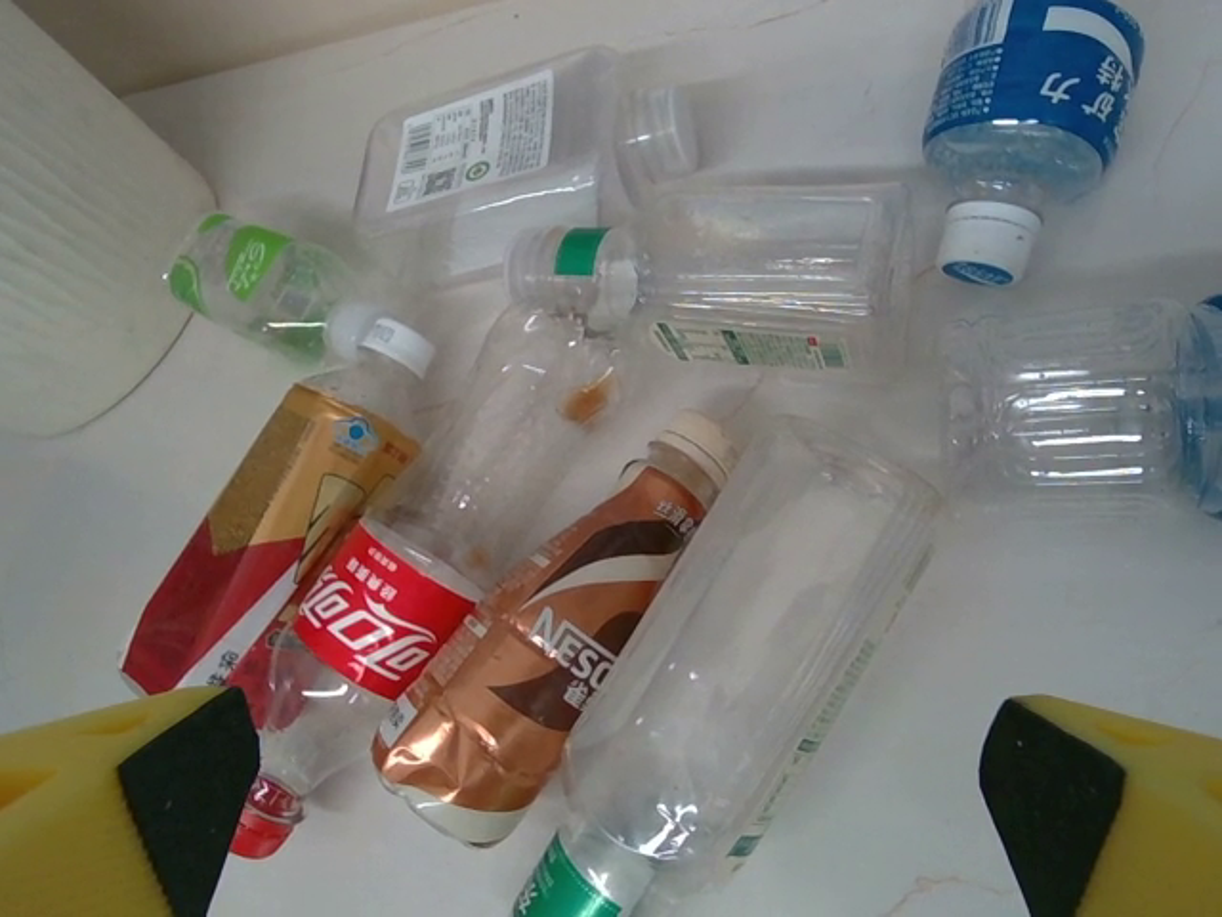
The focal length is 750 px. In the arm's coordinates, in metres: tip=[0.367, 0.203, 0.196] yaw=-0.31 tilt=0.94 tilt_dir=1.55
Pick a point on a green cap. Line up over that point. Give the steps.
Green cap: at (571, 883)
Going straight down, the gripper lands at: (792, 761)
Gap right in the image ≈ -0.066 m
Gap up in the image ≈ -0.031 m
Image right, in the arm's axes = (cos(yaw), sin(yaw)) = (cos(-0.31), sin(-0.31)) = (0.952, -0.305)
Image up, in the arm's axes = (-sin(yaw), cos(yaw)) = (0.305, 0.952)
Move = gap right · image right + gap up · image up = -0.066 · (0.952, -0.305) + (-0.031) · (0.305, 0.952) = (-0.072, -0.009) m
Goal = tip + move = (0.367, 0.203) + (-0.072, -0.009) = (0.295, 0.194) m
Distance to move = √((-0.072)² + (-0.009)²) = 0.073 m
Lined up before moving (within 0.02 m)? 0.073 ≥ 0.02, so no
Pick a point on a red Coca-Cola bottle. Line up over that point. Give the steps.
Red Coca-Cola bottle: at (382, 631)
Going straight down, the gripper lands at: (792, 761)
Gap right in the image ≈ -0.137 m
Gap up in the image ≈ 0.044 m
Image right, in the arm's axes = (cos(yaw), sin(yaw)) = (cos(-0.31), sin(-0.31)) = (0.952, -0.305)
Image up, in the arm's axes = (-sin(yaw), cos(yaw)) = (0.305, 0.952)
Move = gap right · image right + gap up · image up = -0.137 · (0.952, -0.305) + 0.044 · (0.305, 0.952) = (-0.117, 0.084) m
Goal = tip + move = (0.367, 0.203) + (-0.117, 0.084) = (0.250, 0.287) m
Distance to move = √((-0.117)² + 0.084²) = 0.144 m
Lined up before moving (within 0.02 m)? 0.144 ≥ 0.02, so no
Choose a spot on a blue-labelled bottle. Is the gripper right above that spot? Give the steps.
Blue-labelled bottle: at (1032, 86)
Going straight down, the gripper lands at: (792, 761)
Gap right in the image ≈ 0.099 m
Gap up in the image ≈ 0.203 m
Image right, in the arm's axes = (cos(yaw), sin(yaw)) = (cos(-0.31), sin(-0.31)) = (0.952, -0.305)
Image up, in the arm's axes = (-sin(yaw), cos(yaw)) = (0.305, 0.952)
Move = gap right · image right + gap up · image up = 0.099 · (0.952, -0.305) + 0.203 · (0.305, 0.952) = (0.156, 0.163) m
Goal = tip + move = (0.367, 0.203) + (0.156, 0.163) = (0.523, 0.366) m
Distance to move = √(0.156² + 0.163²) = 0.226 m
Lined up (within 0.02 m)? 0.226 ≥ 0.02, so no
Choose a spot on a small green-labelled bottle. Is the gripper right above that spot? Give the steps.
Small green-labelled bottle: at (258, 287)
Going straight down, the gripper lands at: (792, 761)
Gap right in the image ≈ -0.238 m
Gap up in the image ≈ 0.218 m
Image right, in the arm's axes = (cos(yaw), sin(yaw)) = (cos(-0.31), sin(-0.31)) = (0.952, -0.305)
Image up, in the arm's axes = (-sin(yaw), cos(yaw)) = (0.305, 0.952)
Move = gap right · image right + gap up · image up = -0.238 · (0.952, -0.305) + 0.218 · (0.305, 0.952) = (-0.160, 0.280) m
Goal = tip + move = (0.367, 0.203) + (-0.160, 0.280) = (0.207, 0.483) m
Distance to move = √((-0.160)² + 0.280²) = 0.322 m
Lined up (within 0.02 m)? 0.322 ≥ 0.02, so no
